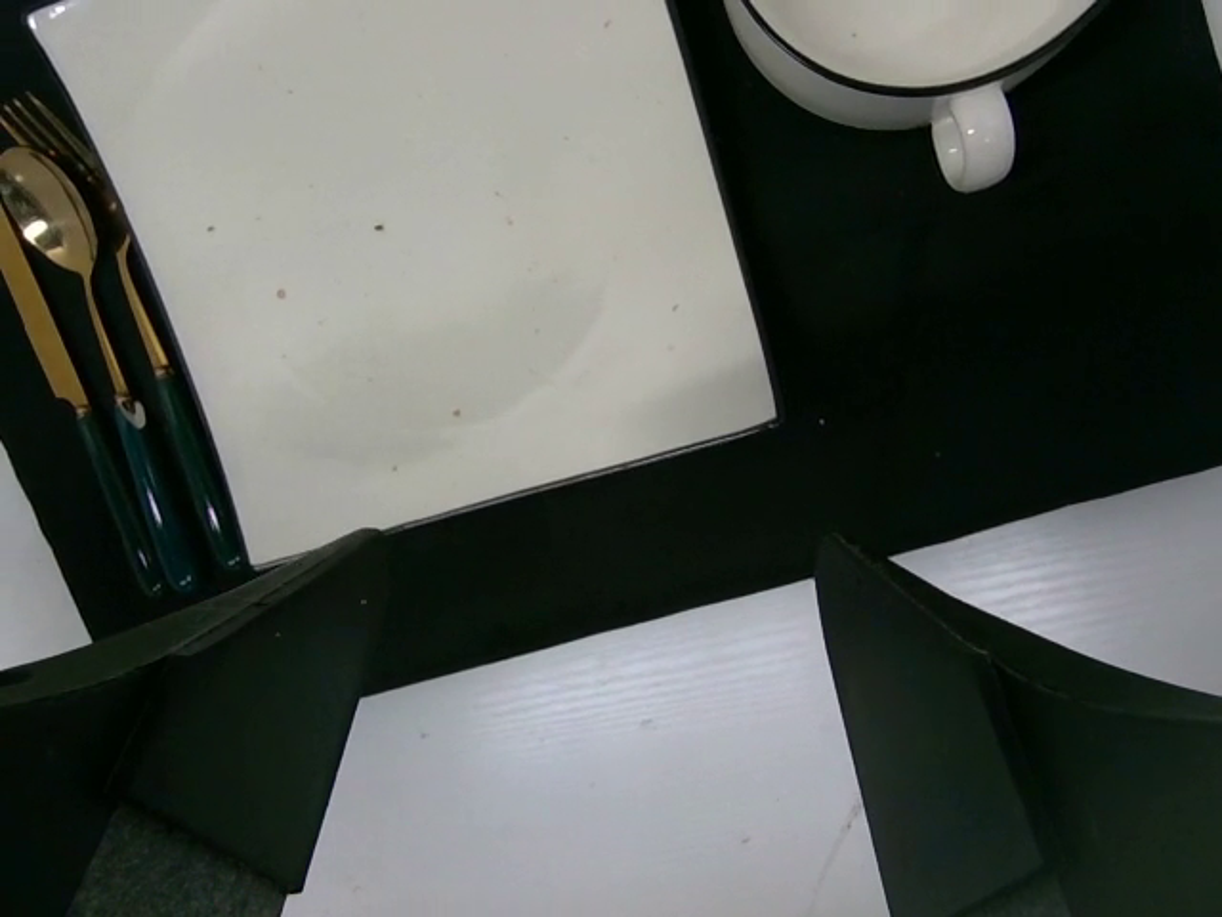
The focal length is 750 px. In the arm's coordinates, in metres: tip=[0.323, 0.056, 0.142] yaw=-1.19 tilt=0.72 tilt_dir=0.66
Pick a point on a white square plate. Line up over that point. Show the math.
White square plate: pixel (430, 220)
Going straight down, the gripper lands at: (686, 455)
Gap right in the image ≈ -0.092 m
Gap up in the image ≈ 0.078 m
Image right, in the arm's axes = (cos(yaw), sin(yaw)) = (cos(-1.19), sin(-1.19)) = (0.372, -0.928)
Image up, in the arm's axes = (-sin(yaw), cos(yaw)) = (0.928, 0.372)
Move = gap right × image right + gap up × image up = -0.092 × (0.372, -0.928) + 0.078 × (0.928, 0.372) = (0.038, 0.114) m
Target = tip + move = (0.323, 0.056) + (0.038, 0.114) = (0.361, 0.170) m
Length of the move = √(0.038² + 0.114²) = 0.120 m
Already lined up (within 0.02 m)? 0.120 ≥ 0.02, so no
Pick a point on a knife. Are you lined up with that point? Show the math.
Knife: pixel (62, 373)
Going straight down, the gripper lands at: (686, 455)
Gap right in the image ≈ -0.265 m
Gap up in the image ≈ 0.021 m
Image right, in the arm's axes = (cos(yaw), sin(yaw)) = (cos(-1.19), sin(-1.19)) = (0.372, -0.928)
Image up, in the arm's axes = (-sin(yaw), cos(yaw)) = (0.928, 0.372)
Move = gap right × image right + gap up × image up = -0.265 × (0.372, -0.928) + 0.021 × (0.928, 0.372) = (-0.079, 0.254) m
Target = tip + move = (0.323, 0.056) + (-0.079, 0.254) = (0.244, 0.310) m
Length of the move = √((-0.079)² + 0.254²) = 0.266 m
Lined up (within 0.02 m)? 0.266 ≥ 0.02, so no
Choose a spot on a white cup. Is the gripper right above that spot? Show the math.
White cup: pixel (875, 65)
Going straight down, the gripper lands at: (686, 455)
Gap right in the image ≈ 0.054 m
Gap up in the image ≈ 0.119 m
Image right, in the arm's axes = (cos(yaw), sin(yaw)) = (cos(-1.19), sin(-1.19)) = (0.372, -0.928)
Image up, in the arm's axes = (-sin(yaw), cos(yaw)) = (0.928, 0.372)
Move = gap right × image right + gap up × image up = 0.054 × (0.372, -0.928) + 0.119 × (0.928, 0.372) = (0.131, -0.006) m
Target = tip + move = (0.323, 0.056) + (0.131, -0.006) = (0.454, 0.050) m
Length of the move = √(0.131² + (-0.006)²) = 0.131 m
Lined up (within 0.02 m)? 0.131 ≥ 0.02, so no
